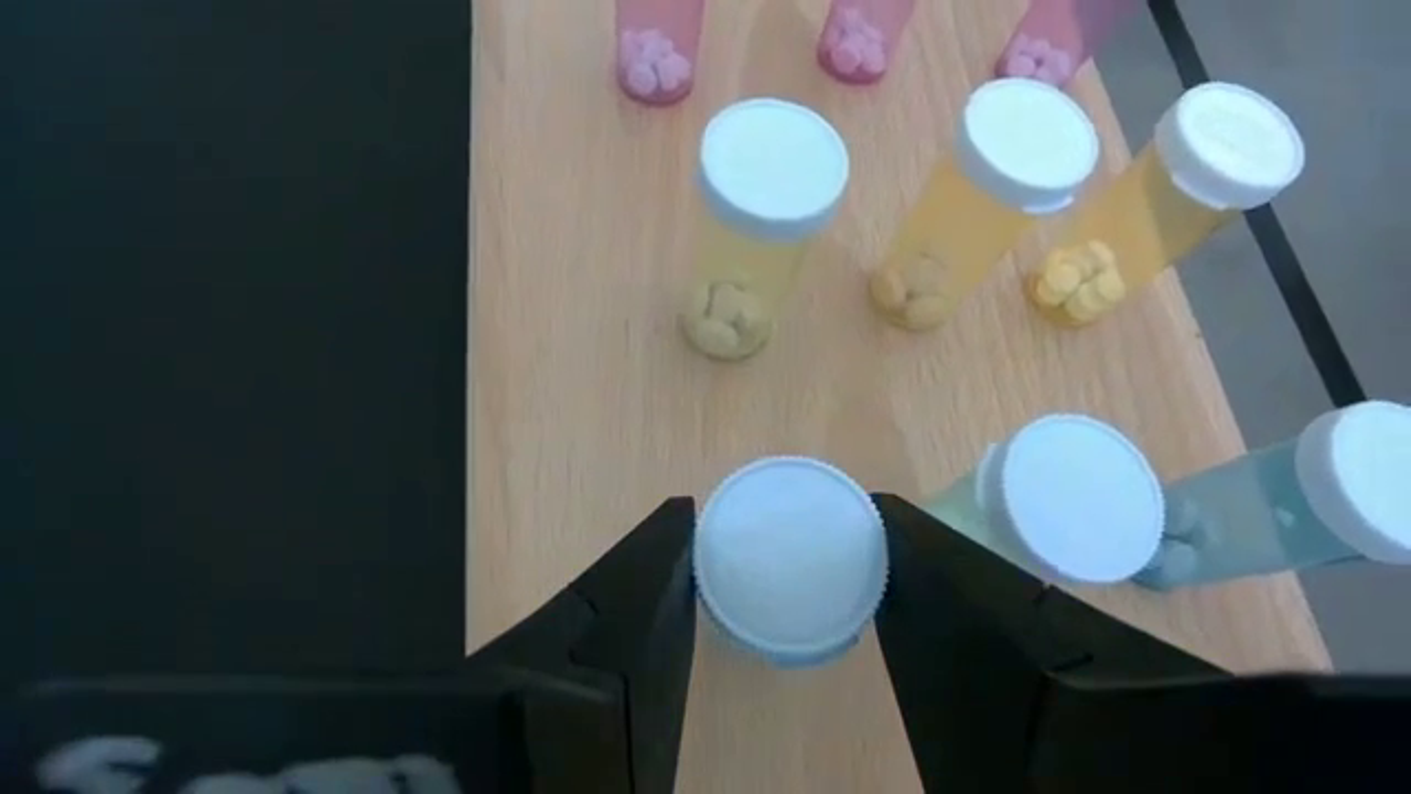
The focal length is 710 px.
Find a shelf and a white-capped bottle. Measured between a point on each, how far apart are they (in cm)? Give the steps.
Shelf: at (578, 398), depth ≈ 16.9 cm
White-capped bottle: at (792, 559), depth ≈ 9.6 cm
Offset in the image plane ≈ 4.7 cm
Depth offset = 16.9 − 9.6 = 7.3 cm
Straight-line distance = √(offset in the image plane² + depth offset²) = √(4.7² + 7.3²) = 8.7 cm
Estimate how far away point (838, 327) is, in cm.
18.4
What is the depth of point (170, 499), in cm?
15.3
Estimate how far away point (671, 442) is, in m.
0.167
